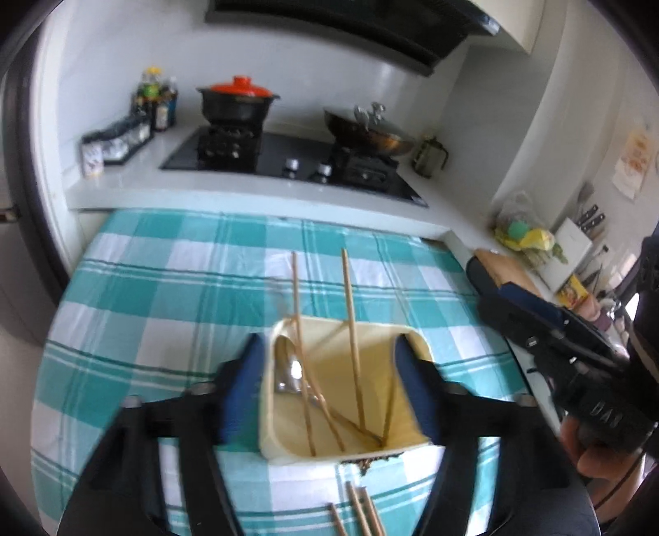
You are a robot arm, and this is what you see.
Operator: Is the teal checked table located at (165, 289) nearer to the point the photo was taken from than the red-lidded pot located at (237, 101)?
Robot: Yes
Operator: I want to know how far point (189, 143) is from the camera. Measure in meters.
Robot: 0.610 meters
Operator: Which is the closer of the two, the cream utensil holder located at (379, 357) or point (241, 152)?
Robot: The cream utensil holder located at (379, 357)
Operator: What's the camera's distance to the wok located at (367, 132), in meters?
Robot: 0.605 meters
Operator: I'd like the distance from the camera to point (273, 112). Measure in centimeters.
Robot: 83.8 centimeters
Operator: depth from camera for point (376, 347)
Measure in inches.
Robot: 10.4 inches
